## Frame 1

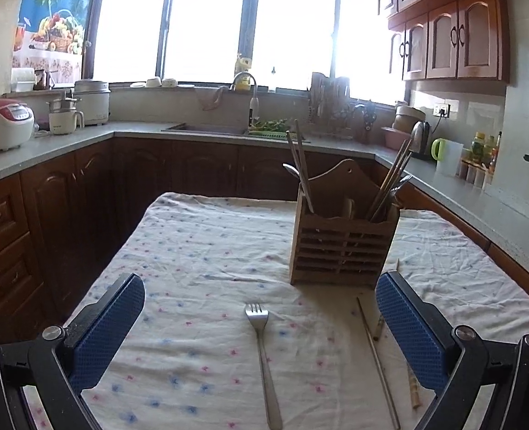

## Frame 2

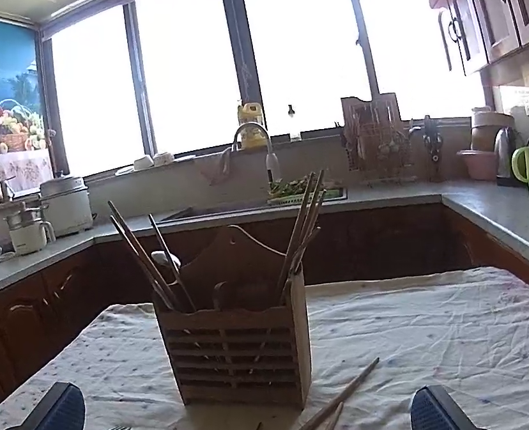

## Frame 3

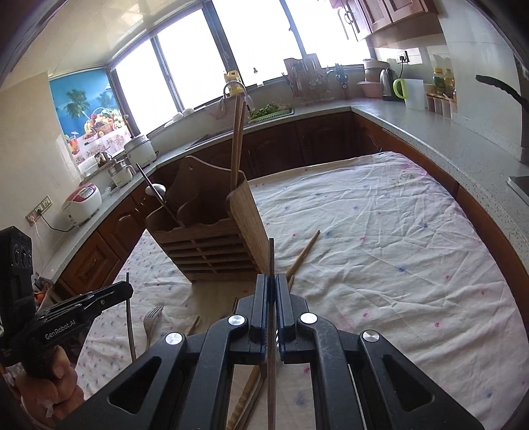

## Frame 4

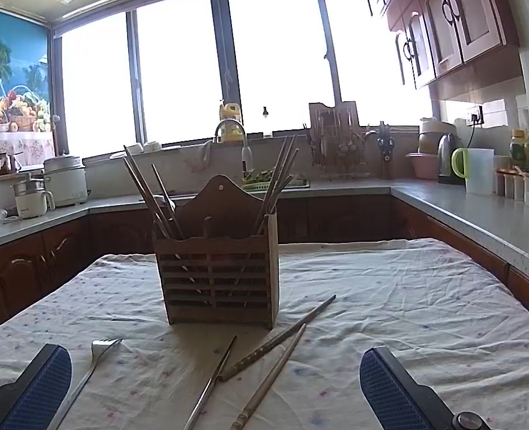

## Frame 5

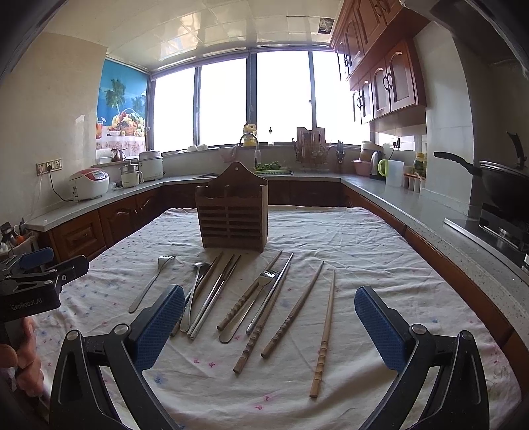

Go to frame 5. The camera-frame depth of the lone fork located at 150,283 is 30.3 centimetres.
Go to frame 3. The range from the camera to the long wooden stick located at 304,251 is 30.2 centimetres.
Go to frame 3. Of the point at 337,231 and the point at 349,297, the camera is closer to the point at 349,297.
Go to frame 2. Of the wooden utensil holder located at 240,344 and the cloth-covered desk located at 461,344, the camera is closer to the wooden utensil holder.
